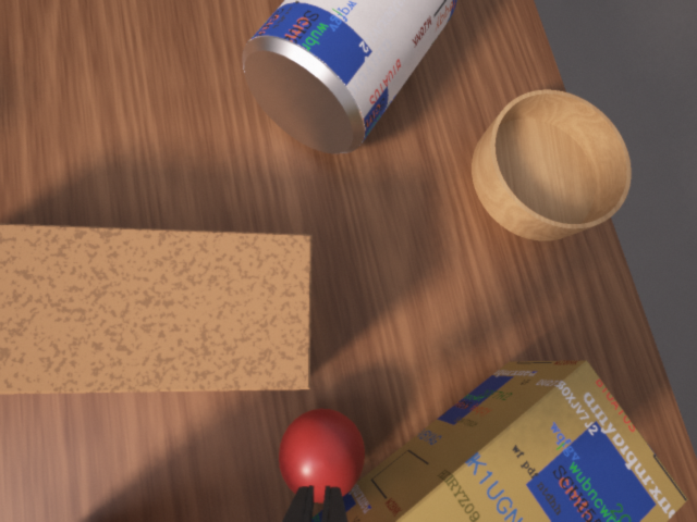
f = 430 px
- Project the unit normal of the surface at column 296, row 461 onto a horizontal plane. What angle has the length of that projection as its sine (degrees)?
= 39
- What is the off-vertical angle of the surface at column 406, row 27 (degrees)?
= 44
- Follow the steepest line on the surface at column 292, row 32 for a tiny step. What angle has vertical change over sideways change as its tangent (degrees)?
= 18
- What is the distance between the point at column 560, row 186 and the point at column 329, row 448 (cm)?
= 21.2
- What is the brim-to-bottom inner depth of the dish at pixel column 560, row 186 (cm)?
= 2.6
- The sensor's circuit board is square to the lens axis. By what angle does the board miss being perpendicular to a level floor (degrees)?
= 74
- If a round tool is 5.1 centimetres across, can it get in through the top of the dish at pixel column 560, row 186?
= Yes
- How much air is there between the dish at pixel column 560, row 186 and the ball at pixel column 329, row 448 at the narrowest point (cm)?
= 14.4
